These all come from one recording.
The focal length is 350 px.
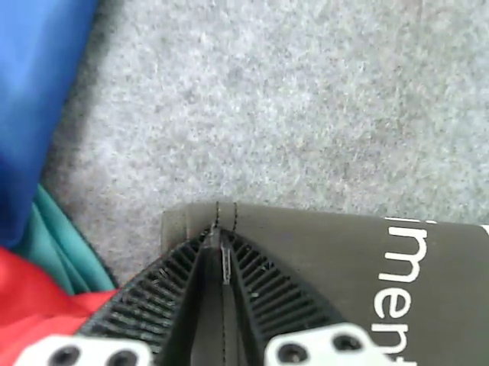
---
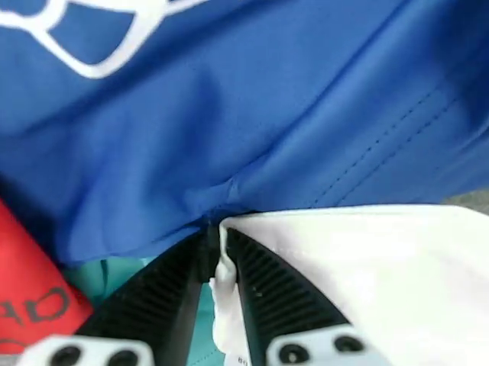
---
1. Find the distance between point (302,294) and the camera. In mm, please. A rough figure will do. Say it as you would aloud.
ninety-one millimetres
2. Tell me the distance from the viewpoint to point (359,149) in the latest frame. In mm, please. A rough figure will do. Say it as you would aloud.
one hundred six millimetres
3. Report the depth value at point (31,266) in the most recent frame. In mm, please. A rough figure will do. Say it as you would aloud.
one hundred eleven millimetres
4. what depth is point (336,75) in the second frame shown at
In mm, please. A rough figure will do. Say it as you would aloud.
ninety-four millimetres
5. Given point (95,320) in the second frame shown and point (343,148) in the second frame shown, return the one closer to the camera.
point (95,320) in the second frame shown
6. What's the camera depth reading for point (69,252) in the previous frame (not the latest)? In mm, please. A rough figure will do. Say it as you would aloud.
one hundred fifteen millimetres
